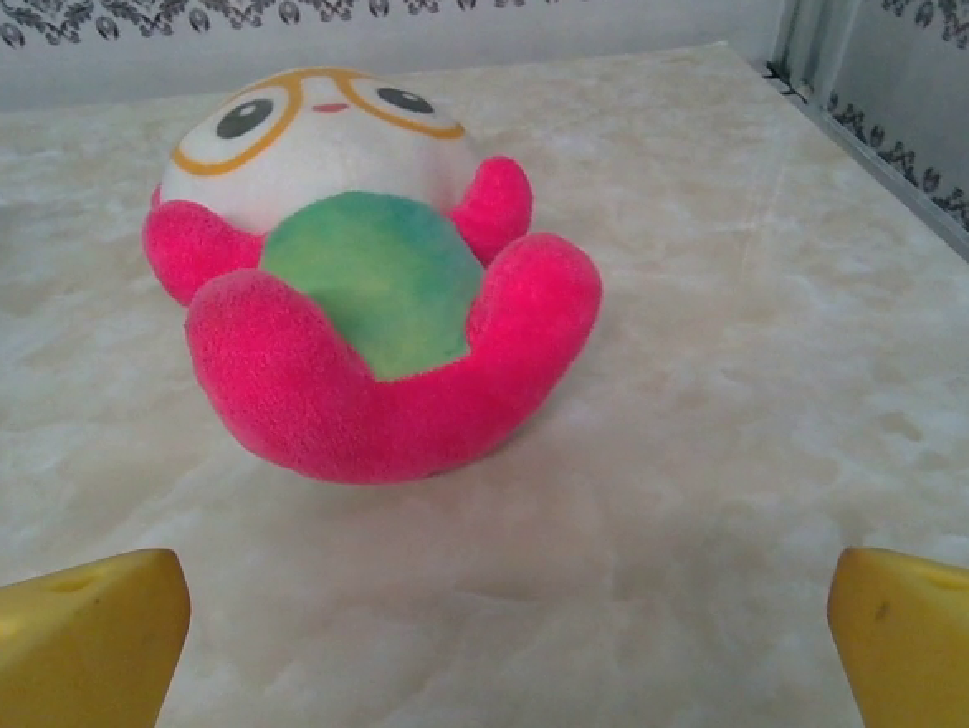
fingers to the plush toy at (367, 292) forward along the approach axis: 0.103 meters
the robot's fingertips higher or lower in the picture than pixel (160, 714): higher
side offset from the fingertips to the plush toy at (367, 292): left by 0.039 meters
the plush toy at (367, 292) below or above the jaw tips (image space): above
